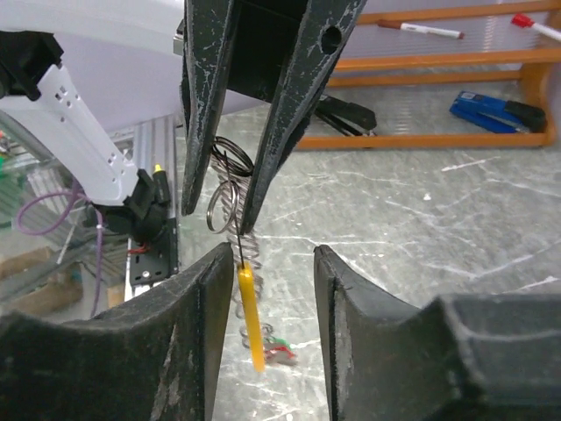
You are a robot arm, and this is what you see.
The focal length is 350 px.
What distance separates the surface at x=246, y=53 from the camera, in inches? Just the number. 6.2
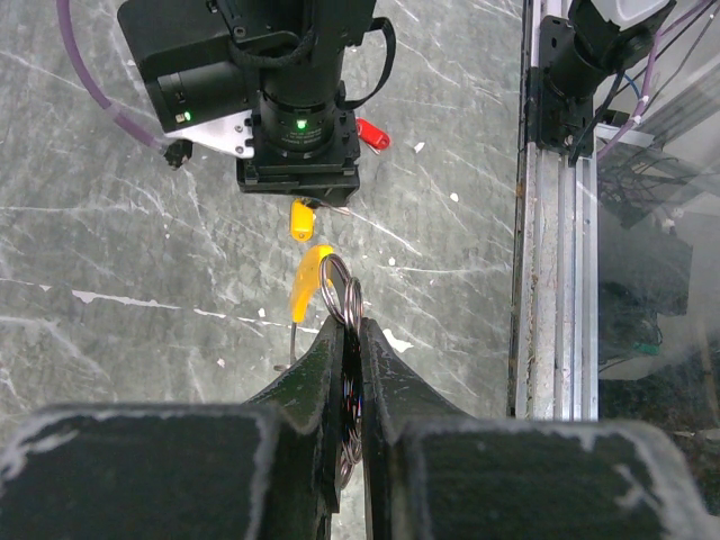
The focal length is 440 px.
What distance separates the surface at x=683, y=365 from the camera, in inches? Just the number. 18.8
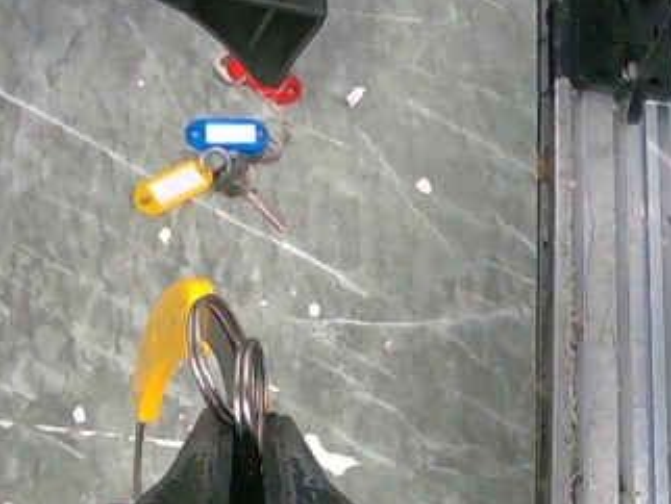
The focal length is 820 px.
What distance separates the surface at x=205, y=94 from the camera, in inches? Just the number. 19.7
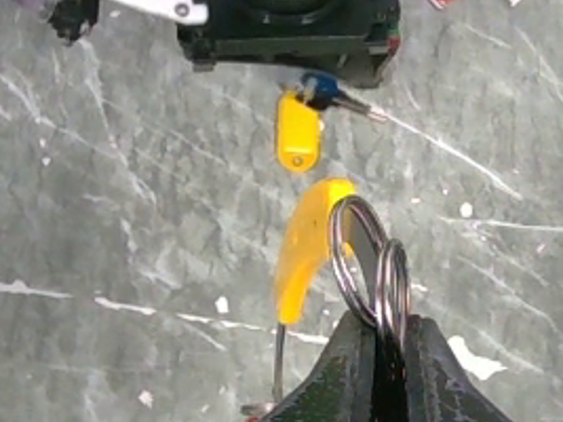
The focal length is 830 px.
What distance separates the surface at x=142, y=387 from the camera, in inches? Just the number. 16.8
